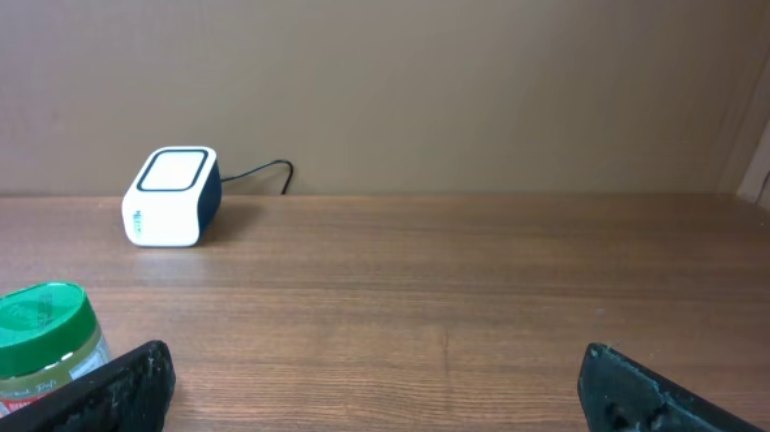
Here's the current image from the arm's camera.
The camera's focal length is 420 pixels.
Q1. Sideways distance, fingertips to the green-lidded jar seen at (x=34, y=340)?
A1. left: 205 millimetres

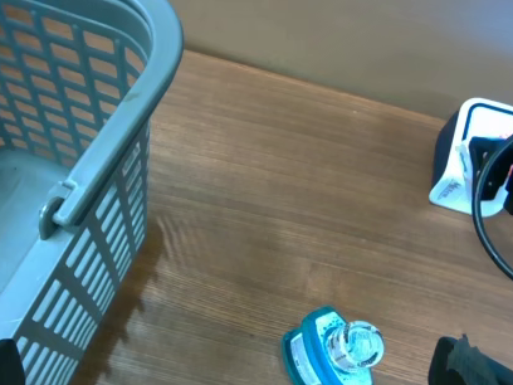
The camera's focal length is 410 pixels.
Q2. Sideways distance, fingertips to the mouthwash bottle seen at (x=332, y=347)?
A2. right: 78 millimetres

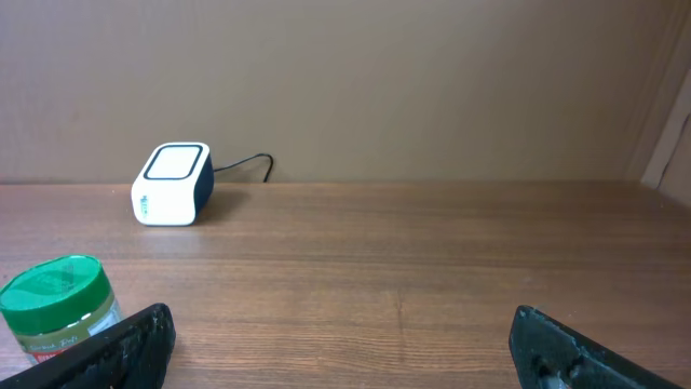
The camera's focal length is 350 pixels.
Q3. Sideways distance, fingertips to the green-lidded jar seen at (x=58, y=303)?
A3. left: 205 millimetres

